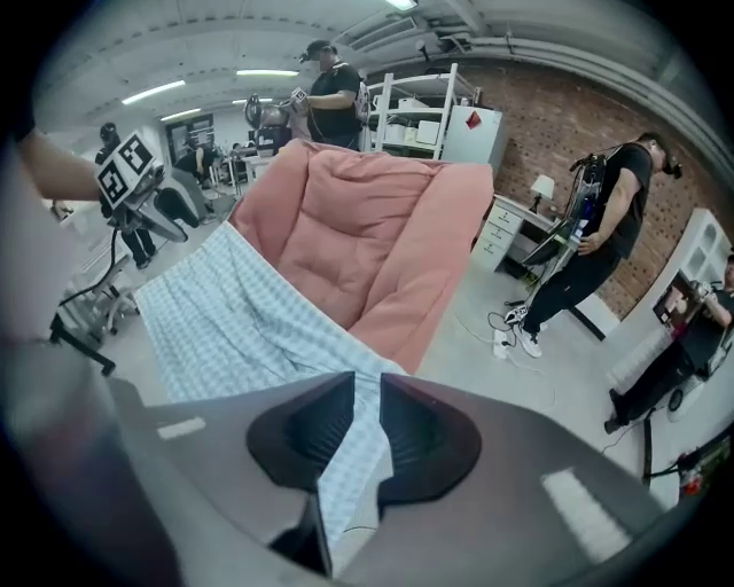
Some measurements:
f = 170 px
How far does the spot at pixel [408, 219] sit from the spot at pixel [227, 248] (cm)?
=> Around 45.5 centimetres
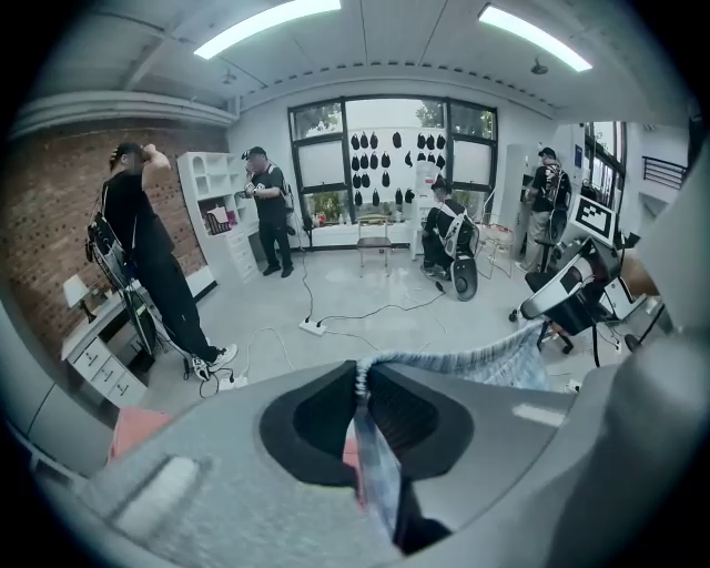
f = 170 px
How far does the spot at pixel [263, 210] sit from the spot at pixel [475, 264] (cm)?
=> Around 242.7 centimetres
